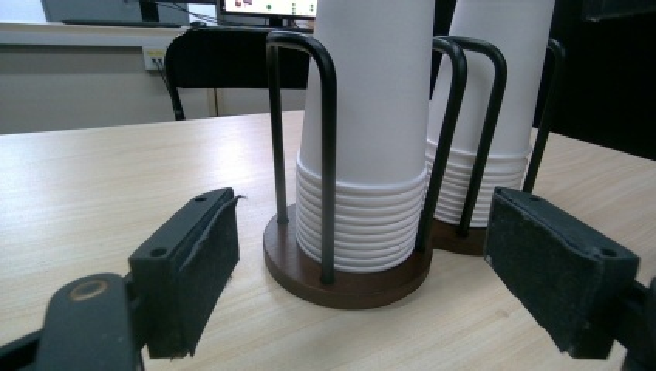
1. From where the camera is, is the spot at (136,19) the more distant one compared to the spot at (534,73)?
yes
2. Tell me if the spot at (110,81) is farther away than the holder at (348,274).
yes
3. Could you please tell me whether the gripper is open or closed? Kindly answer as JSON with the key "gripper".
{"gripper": "open"}
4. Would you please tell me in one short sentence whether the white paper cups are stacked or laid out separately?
The white paper cups are stacked inside one another.
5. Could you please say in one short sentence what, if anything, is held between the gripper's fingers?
The gripper isn't holding anything.
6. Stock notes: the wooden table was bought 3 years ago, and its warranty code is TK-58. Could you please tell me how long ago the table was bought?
3 years ago
